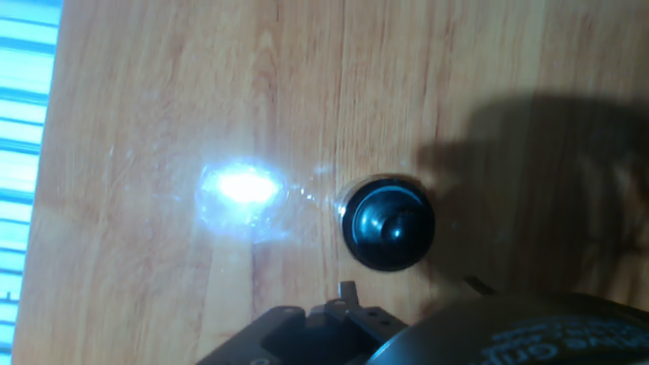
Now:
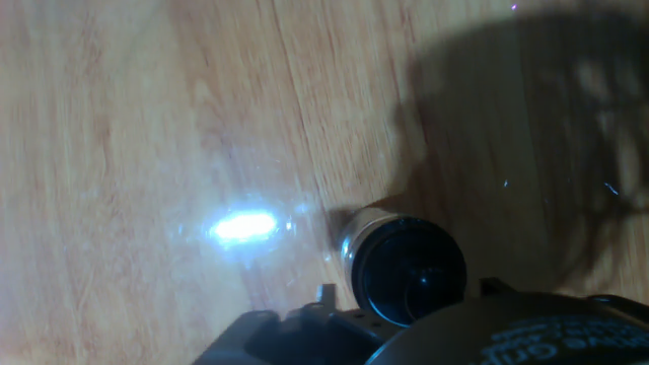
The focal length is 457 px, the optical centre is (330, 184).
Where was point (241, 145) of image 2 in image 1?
[284, 94]
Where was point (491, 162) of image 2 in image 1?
[484, 171]
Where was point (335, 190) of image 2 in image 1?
[349, 154]
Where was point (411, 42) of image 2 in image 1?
[448, 51]
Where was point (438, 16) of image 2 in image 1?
[477, 38]
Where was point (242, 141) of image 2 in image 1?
[286, 91]
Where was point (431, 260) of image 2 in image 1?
[410, 209]
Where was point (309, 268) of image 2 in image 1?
[309, 211]
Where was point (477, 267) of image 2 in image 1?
[446, 253]
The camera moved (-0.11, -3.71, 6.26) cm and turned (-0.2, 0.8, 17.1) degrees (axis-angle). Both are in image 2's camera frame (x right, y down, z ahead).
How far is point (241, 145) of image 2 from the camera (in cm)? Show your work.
Same point in image 1: (284, 94)
Lens distortion: small
Corrected for the turn = (284, 94) rotated by (0.2, -0.8, -17.1) degrees = (253, 111)
Shift in y = 111 − 145 = -34 px
Pixels from centre = 111 − 184 = -73 px
Depth = (focal length × move down − pixels from centre × move ahead) ÷ shift = (457 × (-3.71) − (-73) × 6.26) ÷ (-34) = (-1695.47 − (-456.98)) ÷ (-34) = -1238.49 ÷ (-34) = 36.4 cm
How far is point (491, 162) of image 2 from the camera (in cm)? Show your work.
Same point in image 1: (484, 171)
Lens distortion: small
Corrected for the turn = (484, 171) rotated by (0.2, -0.8, -17.1) degrees = (466, 126)
Shift in y = 126 − 162 = -36 px
Pixels from centre = 126 − 184 = -58 px
Depth = (focal length × move down − pixels from centre × move ahead) ÷ shift = (457 × (-3.71) − (-58) × 6.26) ÷ (-36) = (-1695.47 − (-363.08)) ÷ (-36) = -1332.39 ÷ (-36) = 37.0 cm
